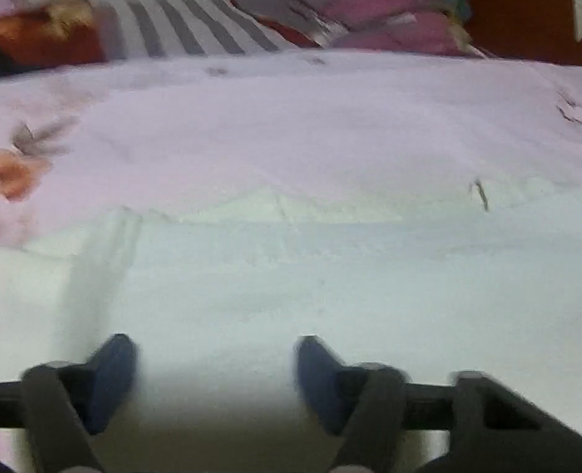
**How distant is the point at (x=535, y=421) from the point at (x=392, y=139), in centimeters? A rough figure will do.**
27 cm

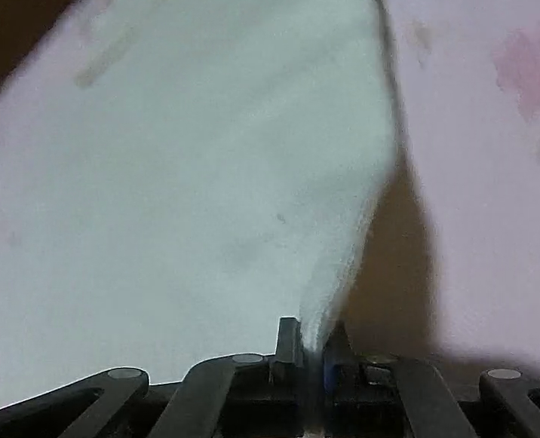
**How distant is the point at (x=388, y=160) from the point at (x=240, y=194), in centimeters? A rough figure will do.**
9 cm

